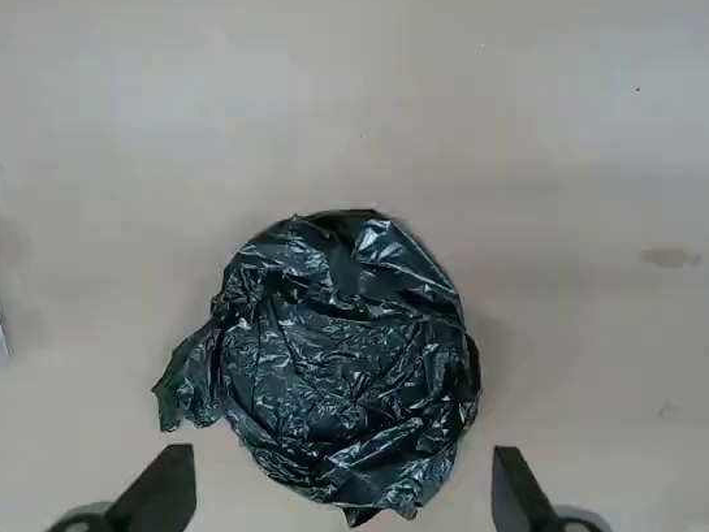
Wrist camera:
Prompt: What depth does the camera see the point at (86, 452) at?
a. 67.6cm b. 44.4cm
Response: a

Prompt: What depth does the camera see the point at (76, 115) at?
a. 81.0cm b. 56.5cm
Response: b

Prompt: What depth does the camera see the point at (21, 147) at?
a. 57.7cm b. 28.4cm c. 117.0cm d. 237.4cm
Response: a

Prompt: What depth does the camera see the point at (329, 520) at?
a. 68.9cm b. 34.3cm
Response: a

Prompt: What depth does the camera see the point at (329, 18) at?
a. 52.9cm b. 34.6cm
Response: a

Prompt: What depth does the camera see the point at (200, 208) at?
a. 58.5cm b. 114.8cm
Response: a

